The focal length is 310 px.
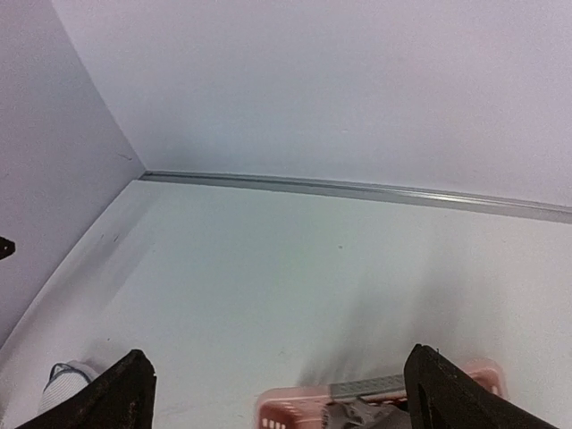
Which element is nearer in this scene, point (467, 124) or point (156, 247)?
point (467, 124)

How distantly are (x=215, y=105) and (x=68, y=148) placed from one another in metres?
0.426

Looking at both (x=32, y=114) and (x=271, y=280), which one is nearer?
(x=271, y=280)

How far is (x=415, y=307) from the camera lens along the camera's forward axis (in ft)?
1.069

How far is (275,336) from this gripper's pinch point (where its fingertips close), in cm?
28.0

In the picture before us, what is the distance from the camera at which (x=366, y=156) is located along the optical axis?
0.486 meters

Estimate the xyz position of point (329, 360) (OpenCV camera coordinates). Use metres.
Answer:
(0.055, 0.162, 0.314)

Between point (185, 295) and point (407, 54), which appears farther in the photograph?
point (185, 295)

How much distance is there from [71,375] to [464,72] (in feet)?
2.233

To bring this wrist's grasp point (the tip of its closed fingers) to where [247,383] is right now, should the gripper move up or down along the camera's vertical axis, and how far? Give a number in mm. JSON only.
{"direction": "down", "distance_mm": 145}

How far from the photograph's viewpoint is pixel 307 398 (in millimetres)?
220

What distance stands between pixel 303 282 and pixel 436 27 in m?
0.373

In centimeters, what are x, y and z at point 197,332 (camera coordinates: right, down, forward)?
(-11.4, 16.0, 39.2)

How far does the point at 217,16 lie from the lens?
0.409 metres

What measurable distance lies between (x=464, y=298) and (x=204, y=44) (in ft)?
1.786

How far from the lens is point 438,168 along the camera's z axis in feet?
1.426

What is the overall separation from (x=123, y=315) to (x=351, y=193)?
43.8 centimetres

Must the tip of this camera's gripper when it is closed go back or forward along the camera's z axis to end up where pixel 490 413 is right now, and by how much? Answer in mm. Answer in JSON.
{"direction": "back", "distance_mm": 44}

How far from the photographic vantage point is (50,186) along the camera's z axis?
61.1 centimetres

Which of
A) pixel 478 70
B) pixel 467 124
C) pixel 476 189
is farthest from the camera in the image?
pixel 476 189

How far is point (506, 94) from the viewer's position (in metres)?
0.301

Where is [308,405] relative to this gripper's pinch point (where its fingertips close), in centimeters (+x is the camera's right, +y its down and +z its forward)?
(2.4, 11.4, 13.9)

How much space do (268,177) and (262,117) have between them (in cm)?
13.8

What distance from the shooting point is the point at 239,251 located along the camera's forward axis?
1.574 feet

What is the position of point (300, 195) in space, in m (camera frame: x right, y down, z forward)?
(0.036, -0.035, 0.531)

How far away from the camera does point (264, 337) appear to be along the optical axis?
0.360 m

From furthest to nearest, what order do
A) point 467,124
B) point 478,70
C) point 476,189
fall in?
point 476,189 > point 467,124 > point 478,70
